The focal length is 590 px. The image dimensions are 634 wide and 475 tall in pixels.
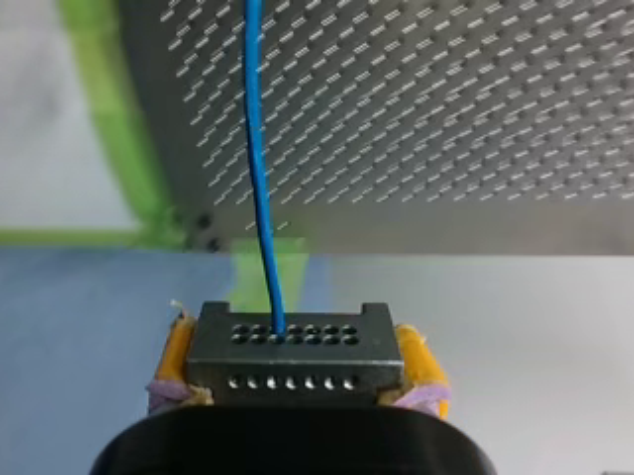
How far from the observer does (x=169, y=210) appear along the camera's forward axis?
0.532 meters

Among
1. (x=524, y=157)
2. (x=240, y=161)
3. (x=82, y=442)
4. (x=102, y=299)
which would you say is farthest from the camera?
(x=82, y=442)

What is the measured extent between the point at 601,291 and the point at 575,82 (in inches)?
8.55

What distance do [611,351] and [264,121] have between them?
0.404 metres

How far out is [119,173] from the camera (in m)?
0.509

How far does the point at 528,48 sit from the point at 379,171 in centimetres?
13.5

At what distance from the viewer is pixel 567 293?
54.2cm

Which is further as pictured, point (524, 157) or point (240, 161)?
point (240, 161)

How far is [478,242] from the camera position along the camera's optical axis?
511mm

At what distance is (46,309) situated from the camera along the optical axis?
0.706 metres

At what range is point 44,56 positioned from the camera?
0.439 metres

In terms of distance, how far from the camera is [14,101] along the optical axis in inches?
18.72

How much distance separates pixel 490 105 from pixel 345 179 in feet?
0.398

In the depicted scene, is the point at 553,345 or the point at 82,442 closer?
the point at 553,345

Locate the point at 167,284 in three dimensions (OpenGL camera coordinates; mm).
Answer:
(-179, -56, -704)

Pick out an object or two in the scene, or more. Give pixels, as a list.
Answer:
- connector (292,335)

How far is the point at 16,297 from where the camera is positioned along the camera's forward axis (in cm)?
69.9

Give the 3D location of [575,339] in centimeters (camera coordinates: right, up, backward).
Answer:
(24.8, -9.8, -58.5)
